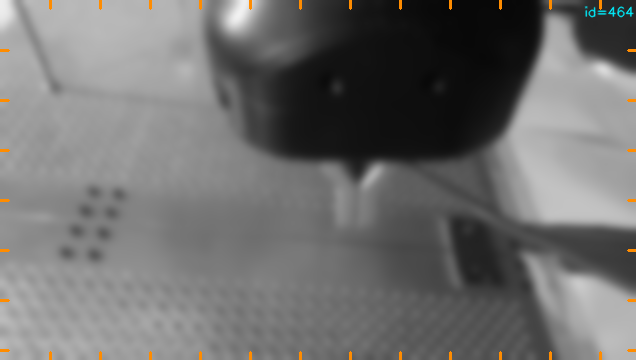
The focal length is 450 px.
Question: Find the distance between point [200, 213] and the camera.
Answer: Depth: 56.2 centimeters.

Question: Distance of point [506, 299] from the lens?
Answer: Roughly 53.3 centimeters.

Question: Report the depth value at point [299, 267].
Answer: The camera is 52.8 centimeters from point [299, 267].

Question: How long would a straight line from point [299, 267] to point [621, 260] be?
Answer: It's about 42.5 centimeters.

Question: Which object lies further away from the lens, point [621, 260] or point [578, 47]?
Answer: That would be point [578, 47].

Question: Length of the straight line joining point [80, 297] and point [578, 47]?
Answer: Around 107.2 centimeters, point to point.

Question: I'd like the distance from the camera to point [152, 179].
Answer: Roughly 58.9 centimeters.

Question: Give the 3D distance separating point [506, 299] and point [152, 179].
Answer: Straight line: 46.0 centimeters.

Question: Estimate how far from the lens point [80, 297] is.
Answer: I'd estimate 47.3 centimeters.

